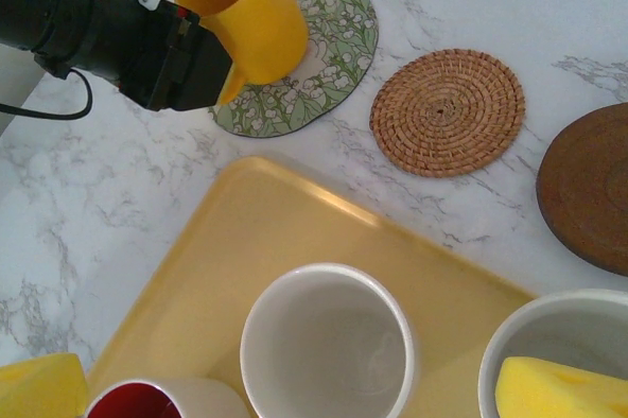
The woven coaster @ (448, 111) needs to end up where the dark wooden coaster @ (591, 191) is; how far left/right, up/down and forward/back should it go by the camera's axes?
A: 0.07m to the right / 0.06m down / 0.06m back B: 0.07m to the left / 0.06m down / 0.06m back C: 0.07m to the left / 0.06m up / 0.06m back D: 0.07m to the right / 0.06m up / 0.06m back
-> A
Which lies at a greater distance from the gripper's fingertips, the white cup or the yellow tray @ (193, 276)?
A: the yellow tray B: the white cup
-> A
